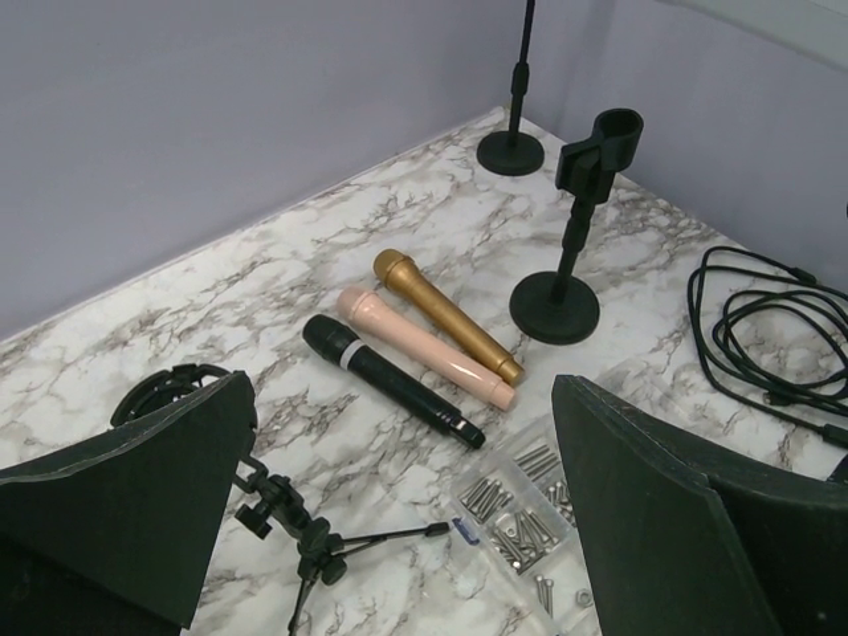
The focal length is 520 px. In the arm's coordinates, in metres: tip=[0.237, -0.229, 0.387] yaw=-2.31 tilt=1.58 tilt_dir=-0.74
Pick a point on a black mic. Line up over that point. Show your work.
Black mic: pixel (334, 341)
Where the gripper would land: (416, 635)
Error right in the picture ≈ -0.093 m
Error up in the picture ≈ 0.275 m
Picture right, in the arm's axes = (cos(yaw), sin(yaw)) = (cos(-2.31), sin(-2.31)) = (-0.674, -0.739)
Picture up, in the arm's axes = (-sin(yaw), cos(yaw)) = (0.739, -0.674)
Move = error right × picture right + error up × picture up = -0.093 × (-0.674, -0.739) + 0.275 × (0.739, -0.674) = (0.266, -0.117) m
New position = tip + move = (0.237, -0.229) + (0.266, -0.117) = (0.503, -0.346) m
Length of the move = √(0.266² + (-0.117)²) = 0.291 m
Lined up to begin with (within 0.02 m)? 0.291 ≥ 0.02, so no
